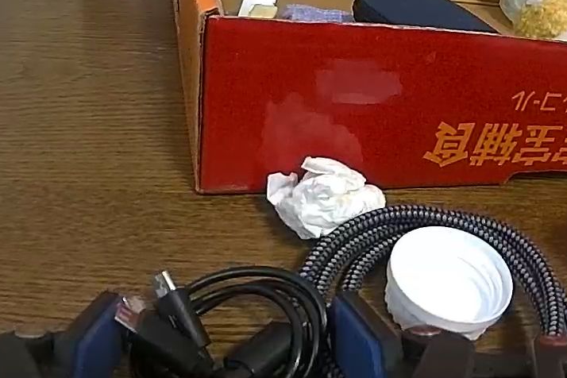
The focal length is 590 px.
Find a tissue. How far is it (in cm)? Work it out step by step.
Location: (329, 193)
Edge pixels: (278, 214), (361, 174)
Size in pixels = sqrt((361 - 278)^2 + (214 - 174)^2) = 92 px
Real size ≈ 3.1 cm
Depth = focal length * real size / size in pixels = 590 * 3.1 / 92 = 19.9 cm
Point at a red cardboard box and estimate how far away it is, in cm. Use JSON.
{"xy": [414, 107], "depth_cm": 20.4}
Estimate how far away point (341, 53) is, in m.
0.187
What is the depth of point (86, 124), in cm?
25.6
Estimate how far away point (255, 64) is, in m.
0.187
